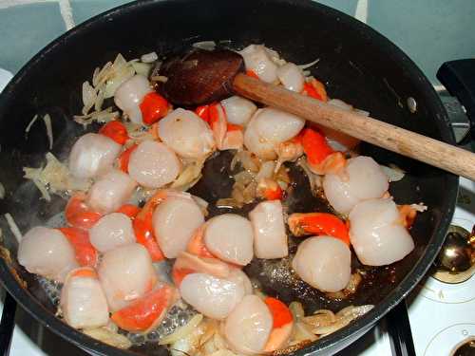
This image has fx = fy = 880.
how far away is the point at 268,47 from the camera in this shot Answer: 23.6 in
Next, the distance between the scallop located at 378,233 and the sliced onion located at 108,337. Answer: 6.7 in
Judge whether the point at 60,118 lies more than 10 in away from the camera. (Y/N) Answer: Y
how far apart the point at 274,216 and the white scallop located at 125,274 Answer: 3.8 in
